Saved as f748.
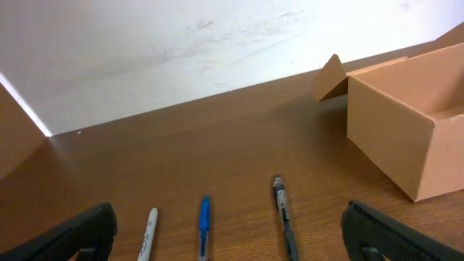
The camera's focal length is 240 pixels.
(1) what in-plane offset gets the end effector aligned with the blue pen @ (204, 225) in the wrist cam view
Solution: 1.3 in left / 5.9 in down.
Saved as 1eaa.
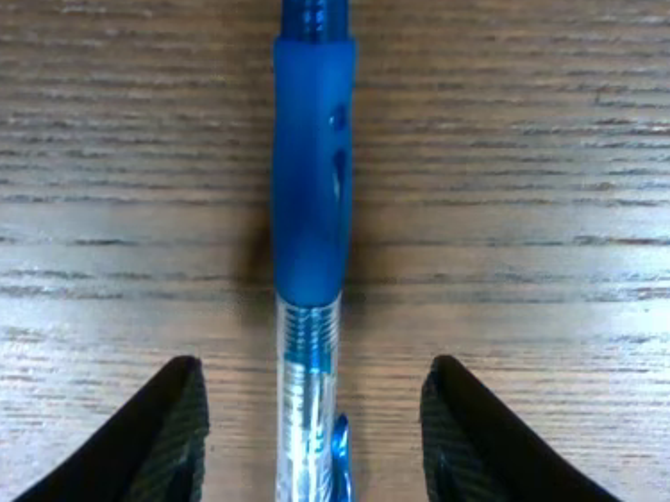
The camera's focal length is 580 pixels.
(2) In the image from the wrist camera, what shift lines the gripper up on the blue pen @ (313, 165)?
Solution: 0.0 in left / 1.5 in up.
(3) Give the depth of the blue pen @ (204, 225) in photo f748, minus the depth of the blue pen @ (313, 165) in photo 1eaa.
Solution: 7.7 in.
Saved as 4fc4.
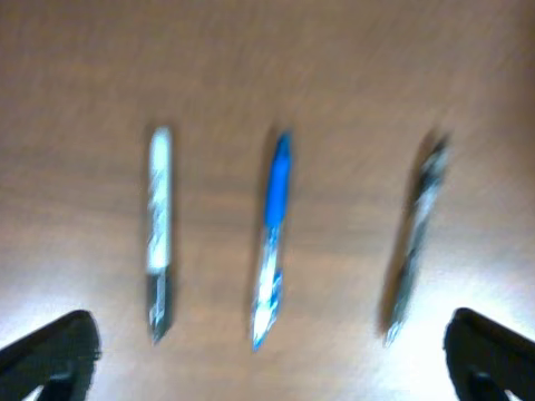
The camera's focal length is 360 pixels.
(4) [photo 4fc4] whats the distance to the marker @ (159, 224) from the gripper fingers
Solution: 6.0 in.
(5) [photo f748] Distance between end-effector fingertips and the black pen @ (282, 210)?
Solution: 7.7 in.
